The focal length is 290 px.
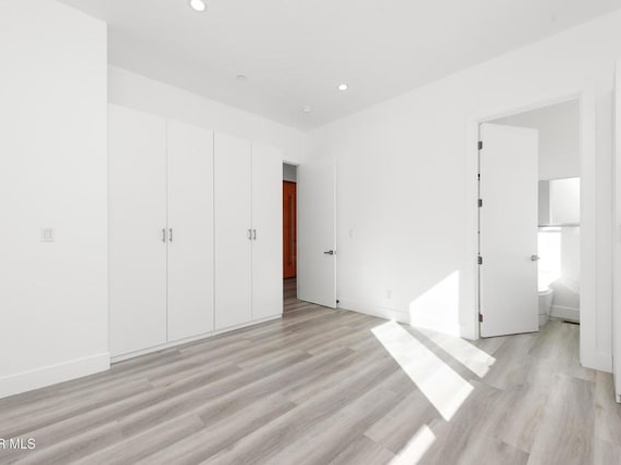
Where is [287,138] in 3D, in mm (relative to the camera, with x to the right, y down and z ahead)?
(-392, -1590, 4857)

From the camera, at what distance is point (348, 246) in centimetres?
444

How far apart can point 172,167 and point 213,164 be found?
19.0 inches

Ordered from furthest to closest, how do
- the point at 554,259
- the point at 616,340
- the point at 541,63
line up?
the point at 554,259 > the point at 541,63 > the point at 616,340

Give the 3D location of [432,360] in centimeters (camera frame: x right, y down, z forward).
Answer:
(112, 118, 267)

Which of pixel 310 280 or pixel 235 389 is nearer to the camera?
pixel 235 389

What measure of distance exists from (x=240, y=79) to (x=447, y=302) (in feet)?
11.6

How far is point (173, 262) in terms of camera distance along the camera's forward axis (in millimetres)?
3017

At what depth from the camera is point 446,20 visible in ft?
8.10

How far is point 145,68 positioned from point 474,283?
431 cm

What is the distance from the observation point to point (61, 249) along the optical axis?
2280 millimetres

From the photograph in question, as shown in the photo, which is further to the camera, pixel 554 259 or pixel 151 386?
pixel 554 259

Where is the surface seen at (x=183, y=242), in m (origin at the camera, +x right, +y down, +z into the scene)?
(-1.38, 0.11, 3.09)

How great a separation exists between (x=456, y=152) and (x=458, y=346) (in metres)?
2.11

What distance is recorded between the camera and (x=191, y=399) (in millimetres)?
2036

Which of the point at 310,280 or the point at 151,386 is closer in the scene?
the point at 151,386

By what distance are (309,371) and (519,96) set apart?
3282mm

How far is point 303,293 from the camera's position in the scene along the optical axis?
5.00 m

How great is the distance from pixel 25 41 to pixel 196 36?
1259 millimetres

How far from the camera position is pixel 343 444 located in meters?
1.59

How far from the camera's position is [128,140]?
106 inches

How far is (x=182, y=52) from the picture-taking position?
112 inches

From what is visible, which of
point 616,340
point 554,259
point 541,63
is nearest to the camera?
point 616,340
